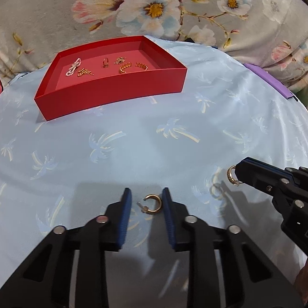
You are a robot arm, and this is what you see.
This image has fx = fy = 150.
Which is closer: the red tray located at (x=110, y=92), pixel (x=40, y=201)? That would be pixel (x=40, y=201).
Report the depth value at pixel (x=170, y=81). Looks like 21.4 centimetres.
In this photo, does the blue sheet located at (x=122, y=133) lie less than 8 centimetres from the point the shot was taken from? no
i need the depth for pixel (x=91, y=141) Its depth is about 16.2 centimetres.
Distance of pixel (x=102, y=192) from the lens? Pixel (x=102, y=192) sits about 12.6 centimetres away.
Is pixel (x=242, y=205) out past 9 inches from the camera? no
